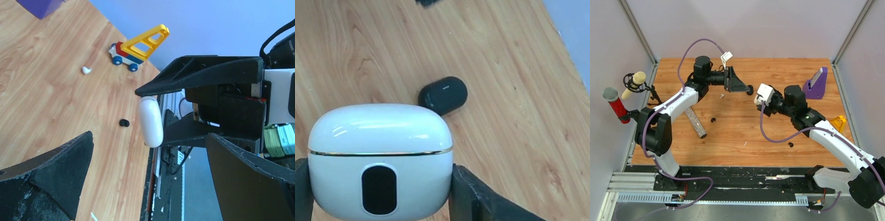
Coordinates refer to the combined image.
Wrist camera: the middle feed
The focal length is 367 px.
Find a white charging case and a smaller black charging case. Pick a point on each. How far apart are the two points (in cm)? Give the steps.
White charging case: at (380, 134), depth ~ 12.6 cm
Smaller black charging case: at (442, 95), depth ~ 41.7 cm
Gap in the image plane ~ 7.1 cm
Depth gap = 41.7 - 12.6 = 29.1 cm
Total distance = sqrt(gap in the image plane**2 + depth gap**2) = sqrt(7.1**2 + 29.1**2) = 30.0 cm
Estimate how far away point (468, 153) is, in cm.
44.1
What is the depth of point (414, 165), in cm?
12.7
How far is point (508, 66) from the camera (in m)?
0.506
